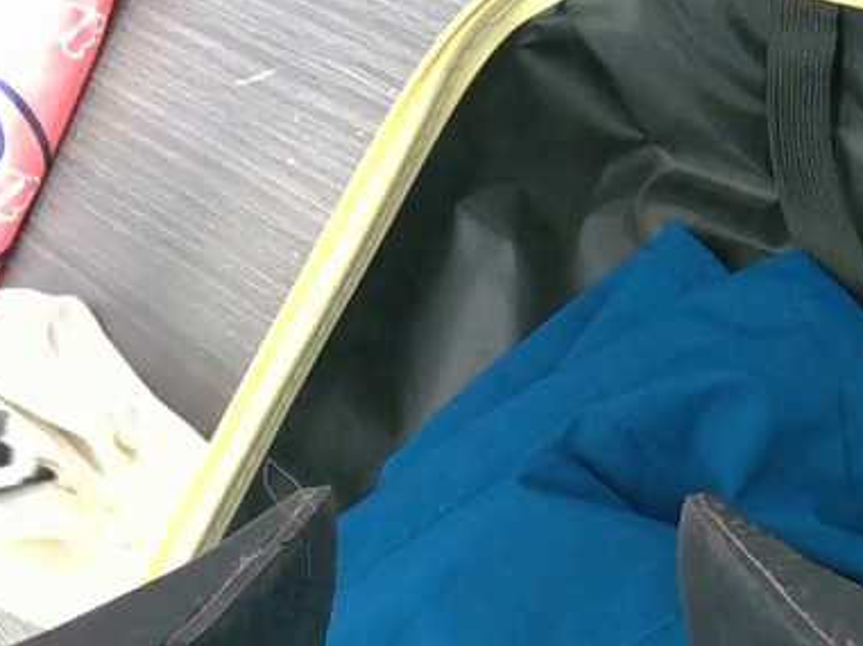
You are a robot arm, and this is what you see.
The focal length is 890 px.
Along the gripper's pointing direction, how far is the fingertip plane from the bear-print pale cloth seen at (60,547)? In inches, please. Approximately 4.3 in.
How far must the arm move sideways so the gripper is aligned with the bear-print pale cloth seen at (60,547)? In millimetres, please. Left: 190 mm.
